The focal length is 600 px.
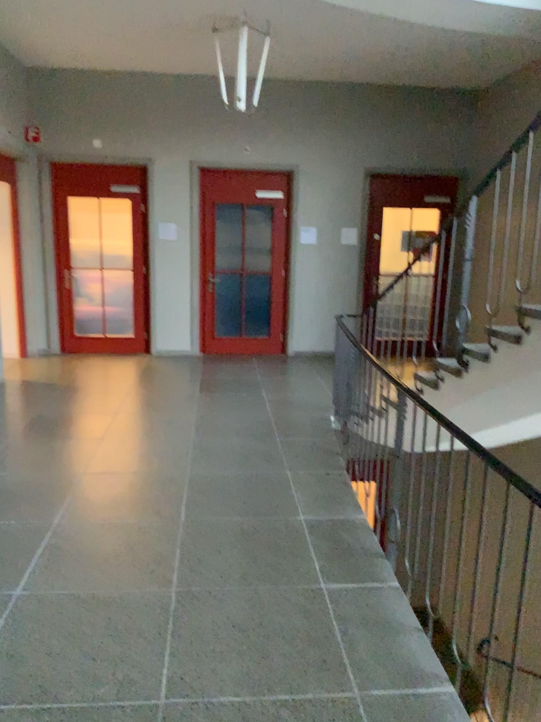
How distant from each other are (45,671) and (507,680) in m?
1.58

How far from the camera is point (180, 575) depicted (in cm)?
279

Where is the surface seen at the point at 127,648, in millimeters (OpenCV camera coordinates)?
(-545, 1129, 2289)

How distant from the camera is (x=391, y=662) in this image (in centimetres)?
227

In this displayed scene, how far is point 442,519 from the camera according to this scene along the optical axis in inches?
90.7

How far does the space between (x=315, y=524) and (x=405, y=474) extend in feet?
2.59

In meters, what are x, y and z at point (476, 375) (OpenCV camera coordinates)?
(1.27, 0.13, 3.66)

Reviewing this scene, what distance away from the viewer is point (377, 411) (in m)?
3.23

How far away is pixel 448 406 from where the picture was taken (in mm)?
3932

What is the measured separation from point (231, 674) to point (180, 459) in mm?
2062

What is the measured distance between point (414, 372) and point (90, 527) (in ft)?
7.37

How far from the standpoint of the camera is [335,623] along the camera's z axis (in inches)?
97.8

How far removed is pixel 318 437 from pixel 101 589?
2338mm

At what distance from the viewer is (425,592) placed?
2381 mm

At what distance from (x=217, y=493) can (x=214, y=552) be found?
0.67 m

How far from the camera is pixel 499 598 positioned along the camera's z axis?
1.83 metres

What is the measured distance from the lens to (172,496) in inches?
141

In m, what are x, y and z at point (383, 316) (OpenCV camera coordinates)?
(0.90, -0.29, 4.73)
